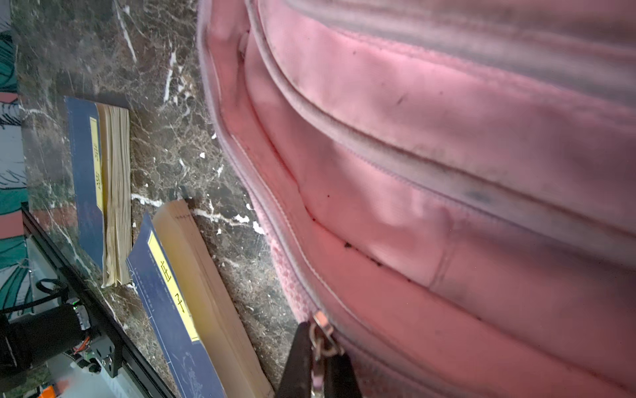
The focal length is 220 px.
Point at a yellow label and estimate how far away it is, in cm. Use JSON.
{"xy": [153, 243], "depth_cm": 19.3}
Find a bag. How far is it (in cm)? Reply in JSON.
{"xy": [369, 92], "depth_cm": 8.5}
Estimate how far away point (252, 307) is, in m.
0.18
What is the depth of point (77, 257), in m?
0.36
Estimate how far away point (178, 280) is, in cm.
17.9
